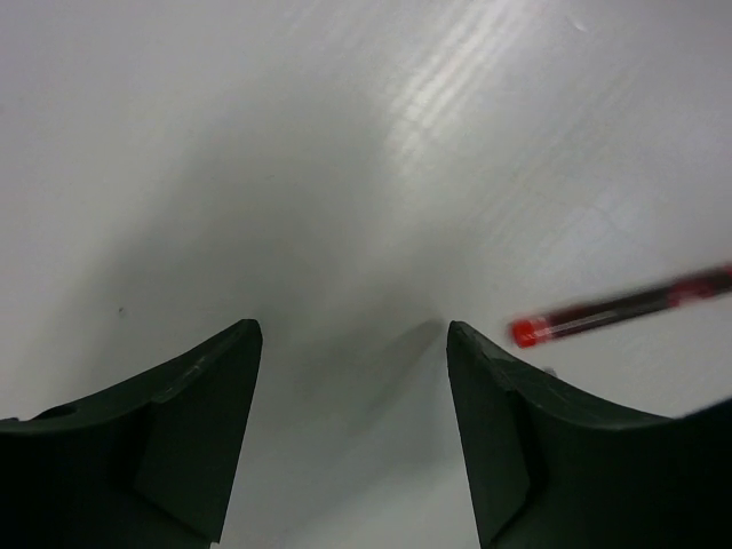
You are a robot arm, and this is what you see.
Query: Depth reading at the spot at (26, 118)? Answer in m.
Result: 0.131
Query: how far away is the spot at (605, 53) from the spot at (699, 108)
Answer in m.
Result: 0.036
Query: Compute the depth of the spot at (699, 108) in camera coordinates. Answer in m.
Result: 0.138
Query: Tell me how far into the scene the spot at (118, 177) sits, measured from the camera. Answer in m.
Result: 0.137
Query: I'd like the distance from the camera to the spot at (604, 200). Answer in m.
Result: 0.144
Query: Guess how far the spot at (271, 350) is from the lens. Answer in m.
Result: 0.153
